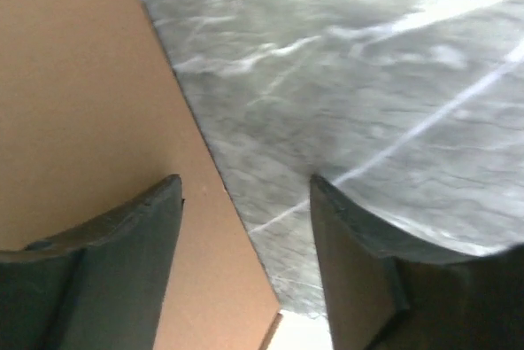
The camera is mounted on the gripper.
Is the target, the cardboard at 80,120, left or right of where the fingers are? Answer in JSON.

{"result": "left"}

